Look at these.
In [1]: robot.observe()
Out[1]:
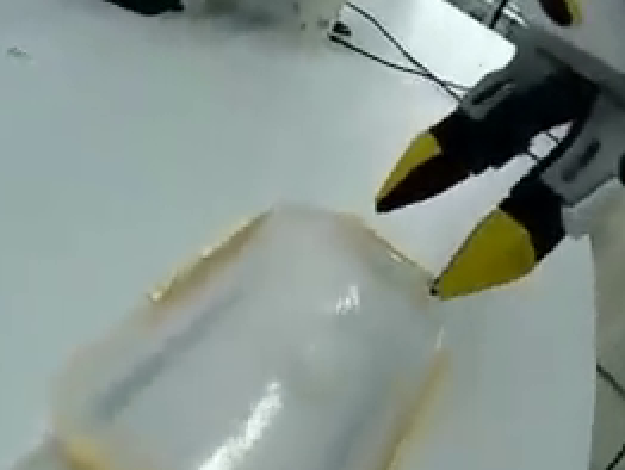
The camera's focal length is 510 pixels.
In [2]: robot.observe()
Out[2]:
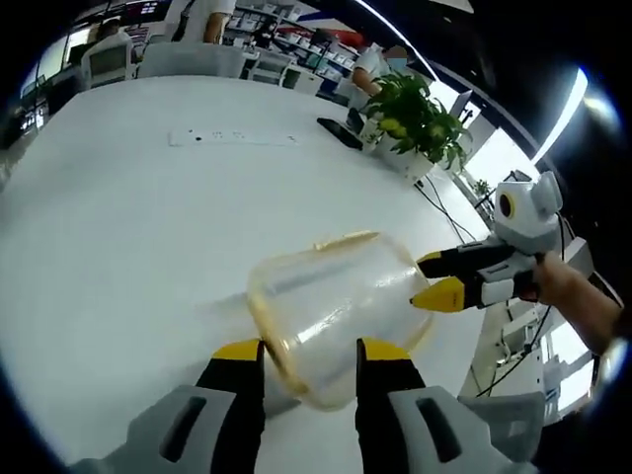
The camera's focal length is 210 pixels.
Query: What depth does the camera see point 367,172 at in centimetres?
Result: 48.7
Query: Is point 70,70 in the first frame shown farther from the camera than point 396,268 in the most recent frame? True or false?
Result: True
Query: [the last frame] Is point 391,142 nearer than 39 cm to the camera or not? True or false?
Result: False
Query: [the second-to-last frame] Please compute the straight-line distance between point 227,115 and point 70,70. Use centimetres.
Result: 14.8
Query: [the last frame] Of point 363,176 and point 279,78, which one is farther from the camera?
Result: point 279,78
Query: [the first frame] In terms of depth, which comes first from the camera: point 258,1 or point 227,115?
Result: point 227,115
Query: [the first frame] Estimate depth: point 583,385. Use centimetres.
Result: 38.3
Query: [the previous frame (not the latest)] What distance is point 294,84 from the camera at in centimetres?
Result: 53.7
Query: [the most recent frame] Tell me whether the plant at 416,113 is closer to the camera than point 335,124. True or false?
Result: True
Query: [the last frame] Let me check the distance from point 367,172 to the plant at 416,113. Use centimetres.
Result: 25.7
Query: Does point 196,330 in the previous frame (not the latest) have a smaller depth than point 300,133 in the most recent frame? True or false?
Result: True
